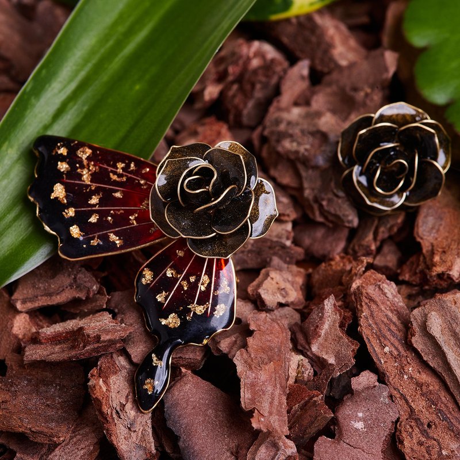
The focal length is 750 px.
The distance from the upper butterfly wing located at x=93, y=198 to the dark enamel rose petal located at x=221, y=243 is 1.0 inches.
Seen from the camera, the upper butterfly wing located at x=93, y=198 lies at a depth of 5.6 inches.
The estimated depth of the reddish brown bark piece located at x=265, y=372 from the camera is 5.2 inches.
